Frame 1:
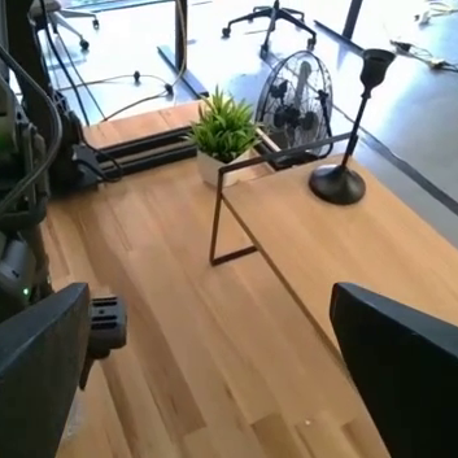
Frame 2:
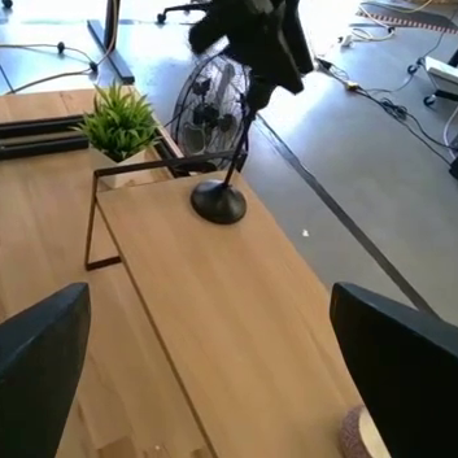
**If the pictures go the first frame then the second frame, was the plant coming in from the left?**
no

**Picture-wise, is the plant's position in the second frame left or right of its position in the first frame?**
left

